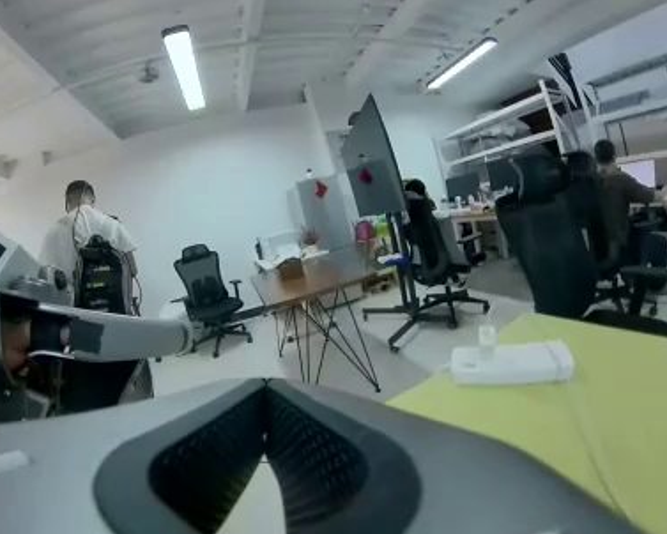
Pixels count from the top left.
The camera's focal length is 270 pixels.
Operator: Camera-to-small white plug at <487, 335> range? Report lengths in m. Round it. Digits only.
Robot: 0.5
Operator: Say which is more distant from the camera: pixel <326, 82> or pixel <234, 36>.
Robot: pixel <326, 82>
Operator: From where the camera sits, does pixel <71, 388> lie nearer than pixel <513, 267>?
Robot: yes
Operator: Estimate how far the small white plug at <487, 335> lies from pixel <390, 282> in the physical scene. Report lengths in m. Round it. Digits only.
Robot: 3.1
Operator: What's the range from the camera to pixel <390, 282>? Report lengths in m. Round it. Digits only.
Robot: 3.5
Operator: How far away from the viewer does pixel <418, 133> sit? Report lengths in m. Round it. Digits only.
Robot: 3.9
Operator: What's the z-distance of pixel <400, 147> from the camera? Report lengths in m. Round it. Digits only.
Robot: 3.7
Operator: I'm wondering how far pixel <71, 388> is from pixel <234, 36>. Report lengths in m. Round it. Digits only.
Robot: 2.8
